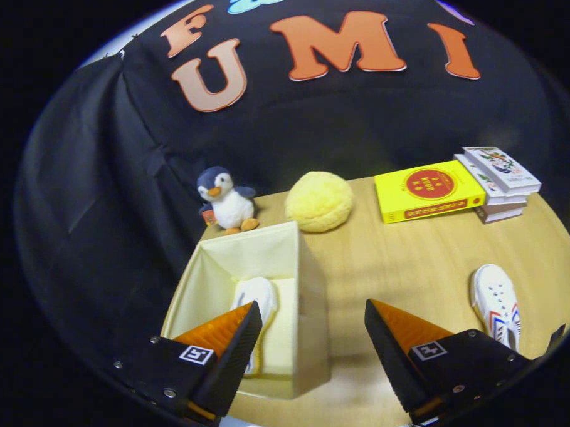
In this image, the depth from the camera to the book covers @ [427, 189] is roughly 40.2 cm.
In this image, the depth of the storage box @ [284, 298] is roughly 37.0 cm.
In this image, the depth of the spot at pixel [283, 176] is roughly 77.7 cm.
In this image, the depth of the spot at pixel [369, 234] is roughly 43.5 cm.
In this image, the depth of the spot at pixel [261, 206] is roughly 72.7 cm.
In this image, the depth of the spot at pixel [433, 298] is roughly 25.5 cm.
